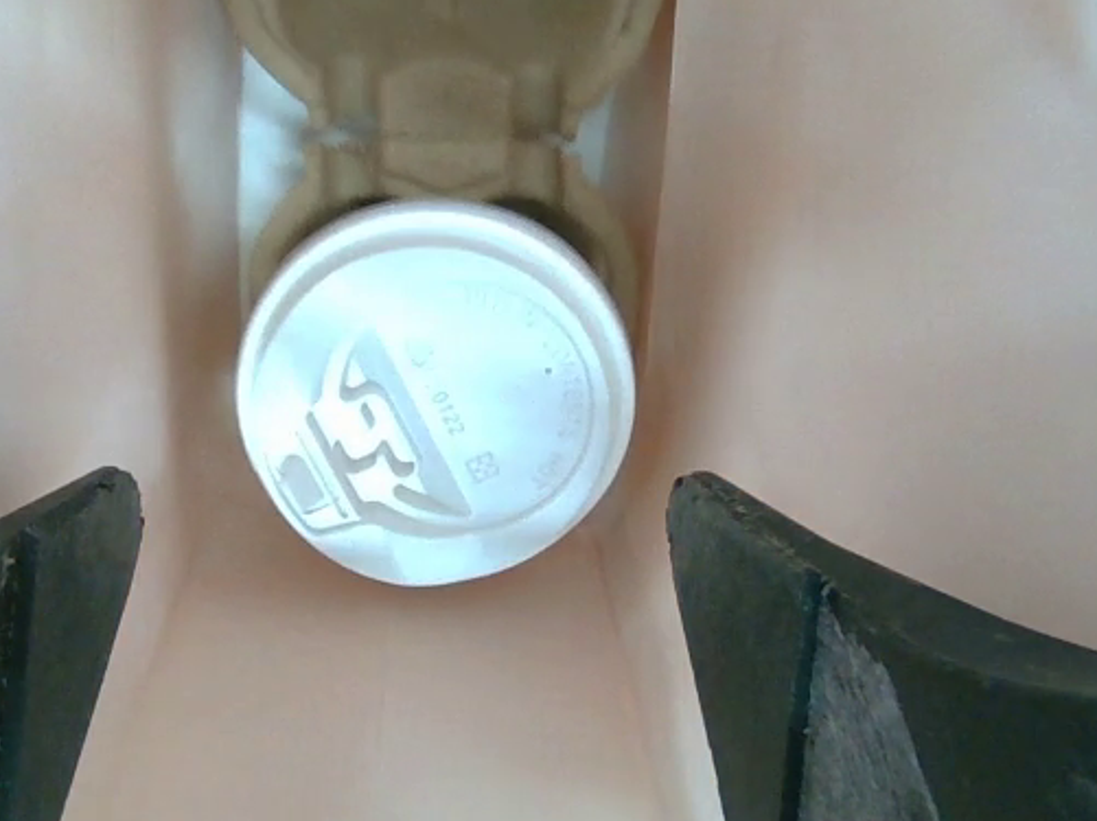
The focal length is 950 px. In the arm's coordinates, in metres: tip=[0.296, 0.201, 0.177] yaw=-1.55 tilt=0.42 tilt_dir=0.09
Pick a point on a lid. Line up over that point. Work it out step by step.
Lid: pixel (436, 362)
Spot straight below the gripper: (415, 345)
Offset right in the image ≈ 0.005 m
Offset up in the image ≈ -0.003 m
Image right, in the arm's axes = (cos(yaw), sin(yaw)) = (cos(-1.55), sin(-1.55)) = (0.021, -1.000)
Image up, in the arm's axes = (-sin(yaw), cos(yaw)) = (1.000, 0.021)
Move = offset right × image right + offset up × image up = 0.005 × (0.021, -1.000) + (-0.003) × (1.000, 0.021) = (-0.003, -0.005) m
New position = tip + move = (0.296, 0.201) + (-0.003, -0.005) = (0.293, 0.196) m
Length of the move = √((-0.003)² + (-0.005)²) = 0.006 m
Lined up before moving (within 0.02 m)? 0.006 < 0.02, so yes
